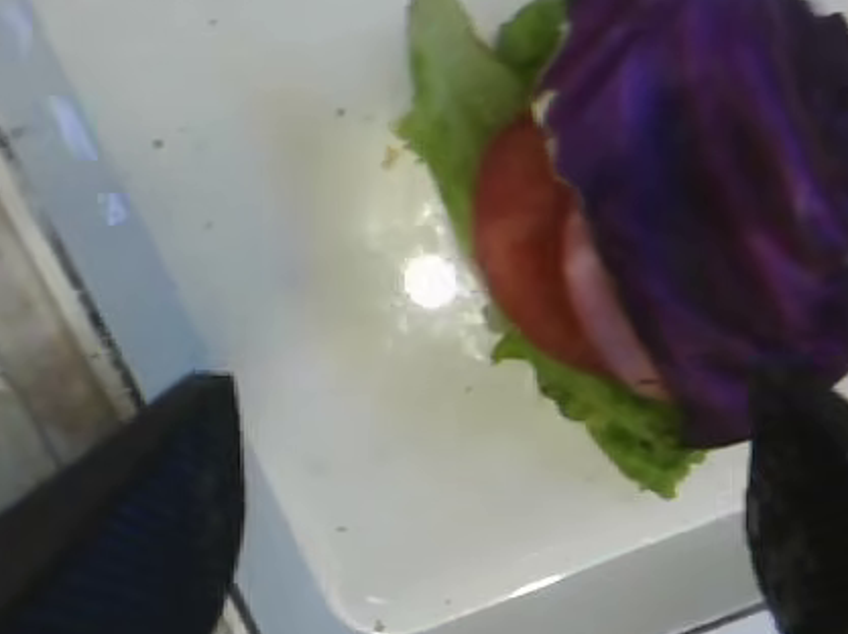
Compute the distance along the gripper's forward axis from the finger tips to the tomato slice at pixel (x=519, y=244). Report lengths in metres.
0.08

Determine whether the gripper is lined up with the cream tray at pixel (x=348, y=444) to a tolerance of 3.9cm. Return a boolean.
False

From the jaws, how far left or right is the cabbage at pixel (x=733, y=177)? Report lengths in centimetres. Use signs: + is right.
4

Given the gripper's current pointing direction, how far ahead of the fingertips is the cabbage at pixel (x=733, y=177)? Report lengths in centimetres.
7

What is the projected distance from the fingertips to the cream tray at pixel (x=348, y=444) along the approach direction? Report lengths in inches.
4

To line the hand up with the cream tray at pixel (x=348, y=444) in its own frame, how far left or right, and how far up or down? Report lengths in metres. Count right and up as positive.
[-0.03, -0.07]

